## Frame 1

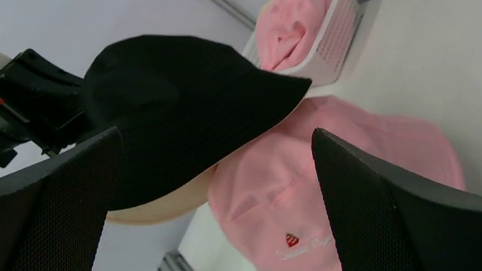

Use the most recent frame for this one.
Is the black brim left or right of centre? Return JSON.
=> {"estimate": "left"}
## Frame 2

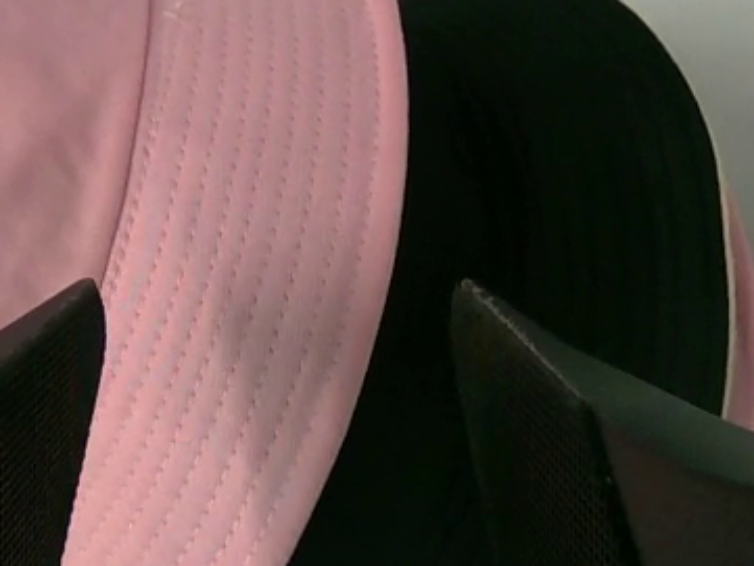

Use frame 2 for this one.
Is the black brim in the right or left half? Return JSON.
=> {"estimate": "right"}
